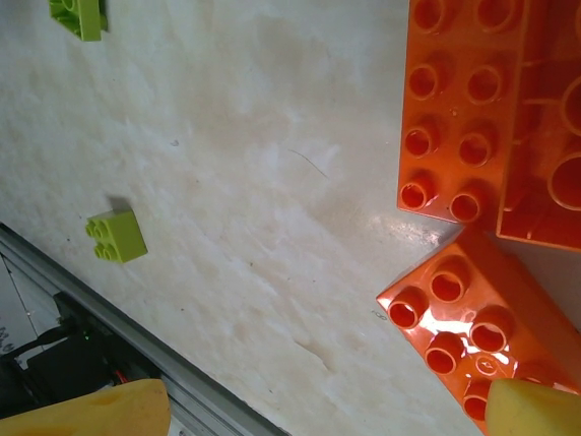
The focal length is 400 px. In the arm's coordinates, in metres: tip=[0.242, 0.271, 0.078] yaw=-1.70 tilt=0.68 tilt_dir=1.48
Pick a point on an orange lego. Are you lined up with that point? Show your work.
Orange lego: at (481, 324)
Spot straight below the gripper: (394, 332)
Offset right in the image ~ 0.023 m
Offset up in the image ~ 0.012 m
Image right, in the arm's axes = (cos(yaw), sin(yaw)) = (cos(-1.70), sin(-1.70)) = (-0.129, -0.992)
Image up, in the arm's axes = (-sin(yaw), cos(yaw)) = (0.992, -0.129)
Move = offset right * image right + offset up * image up = 0.023 * (-0.129, -0.992) + 0.012 * (0.992, -0.129) = (0.009, -0.024) m
Target = tip + move = (0.242, 0.271) + (0.009, -0.024) = (0.251, 0.247) m
Distance to move = sqrt(0.009**2 + (-0.024)**2) = 0.026 m
Lined up (within 0.02 m)? 0.026 >= 0.02, so no
